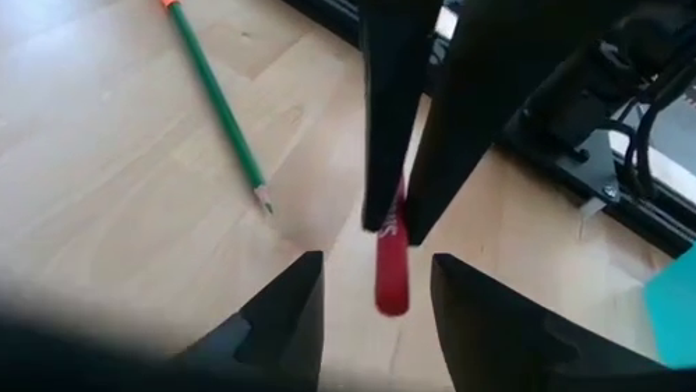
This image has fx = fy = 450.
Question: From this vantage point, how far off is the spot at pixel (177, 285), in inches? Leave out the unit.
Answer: 7.3

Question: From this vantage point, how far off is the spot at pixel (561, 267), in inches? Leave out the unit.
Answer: 12.1

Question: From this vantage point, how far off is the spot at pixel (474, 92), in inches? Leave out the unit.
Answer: 4.1

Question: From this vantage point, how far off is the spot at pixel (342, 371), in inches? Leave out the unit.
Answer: 7.6

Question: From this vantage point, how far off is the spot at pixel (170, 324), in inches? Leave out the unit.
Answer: 6.9

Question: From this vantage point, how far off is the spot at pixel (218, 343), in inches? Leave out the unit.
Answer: 2.5

